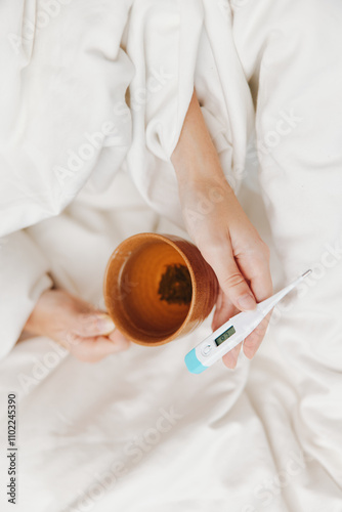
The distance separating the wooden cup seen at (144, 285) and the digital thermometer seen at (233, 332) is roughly 12.4 centimeters.
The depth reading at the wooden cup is 60.8 centimeters.
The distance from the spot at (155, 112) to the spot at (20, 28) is 12.3 centimeters.
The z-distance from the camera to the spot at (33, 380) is 62.7 centimeters.
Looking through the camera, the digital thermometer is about 50.9 centimeters away.
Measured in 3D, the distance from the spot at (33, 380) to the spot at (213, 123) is 27.5 centimeters.
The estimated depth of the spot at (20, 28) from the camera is 53.5 centimeters.
